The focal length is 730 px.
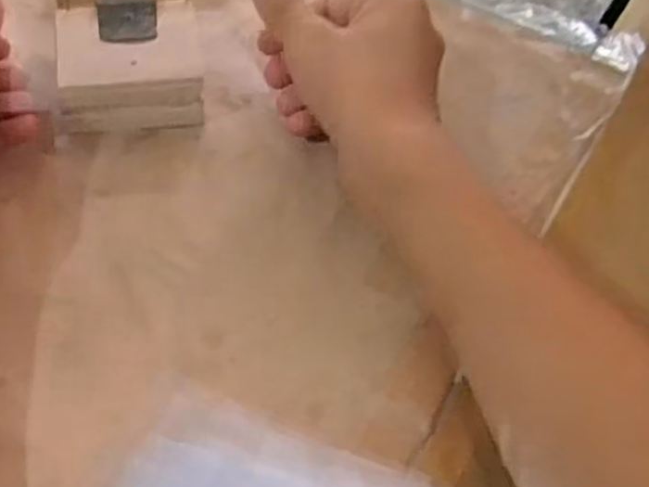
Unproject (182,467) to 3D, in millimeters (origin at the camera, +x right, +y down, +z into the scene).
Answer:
(-61, 97, 301)

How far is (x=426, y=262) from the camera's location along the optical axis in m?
0.33

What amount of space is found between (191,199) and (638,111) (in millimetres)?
257

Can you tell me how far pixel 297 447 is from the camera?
1.046 feet

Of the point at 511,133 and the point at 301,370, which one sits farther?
the point at 511,133

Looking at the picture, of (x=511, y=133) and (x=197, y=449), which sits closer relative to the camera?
(x=197, y=449)

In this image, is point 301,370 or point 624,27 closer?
point 301,370

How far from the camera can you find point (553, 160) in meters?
0.43

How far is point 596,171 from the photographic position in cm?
43.7

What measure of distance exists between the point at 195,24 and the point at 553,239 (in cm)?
22.1

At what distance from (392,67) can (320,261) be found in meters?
0.10

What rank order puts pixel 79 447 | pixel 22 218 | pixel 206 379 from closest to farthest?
pixel 79 447 < pixel 206 379 < pixel 22 218

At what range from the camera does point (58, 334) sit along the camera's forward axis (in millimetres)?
329

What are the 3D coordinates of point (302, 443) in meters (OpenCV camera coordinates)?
(-0.010, 0.089, 0.321)

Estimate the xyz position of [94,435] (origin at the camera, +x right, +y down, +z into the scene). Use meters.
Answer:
(-0.102, 0.085, 0.304)

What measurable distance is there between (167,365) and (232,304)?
4.7 cm

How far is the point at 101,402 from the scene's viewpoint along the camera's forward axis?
0.31m

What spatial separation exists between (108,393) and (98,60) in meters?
0.18

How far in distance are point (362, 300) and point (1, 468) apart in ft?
0.62

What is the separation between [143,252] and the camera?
0.36m

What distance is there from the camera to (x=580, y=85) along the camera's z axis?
0.47 m

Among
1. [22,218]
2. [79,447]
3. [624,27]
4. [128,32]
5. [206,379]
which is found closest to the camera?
[79,447]

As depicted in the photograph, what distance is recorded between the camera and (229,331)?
348 millimetres
